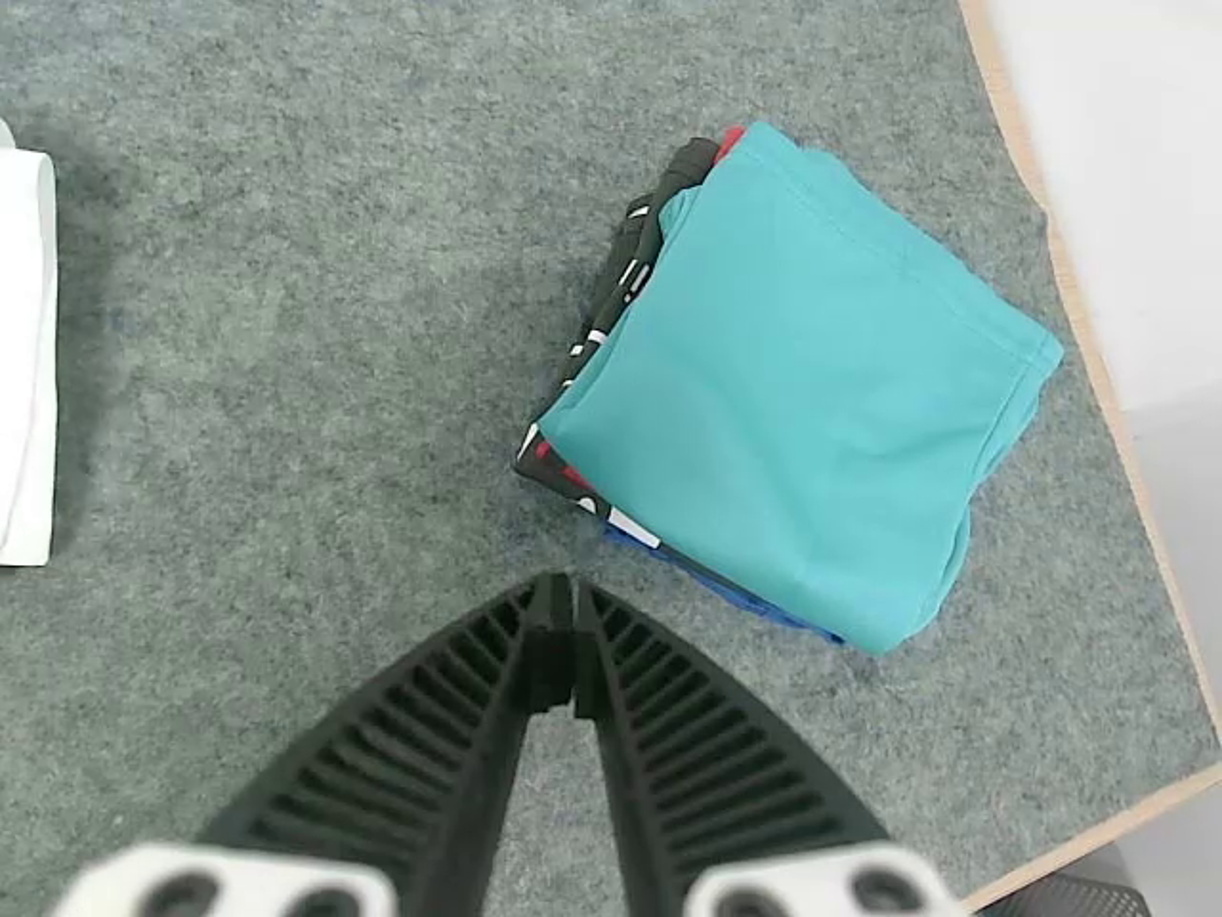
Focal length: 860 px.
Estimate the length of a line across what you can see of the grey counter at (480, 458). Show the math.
Real size ≈ 48.0 cm
Edge pixels: (60, 458), (1117, 458)
Apparent size = 1117 − 60 = 1057 px
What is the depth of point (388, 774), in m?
0.089
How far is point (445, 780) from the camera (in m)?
0.089
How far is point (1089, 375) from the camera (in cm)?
46.9
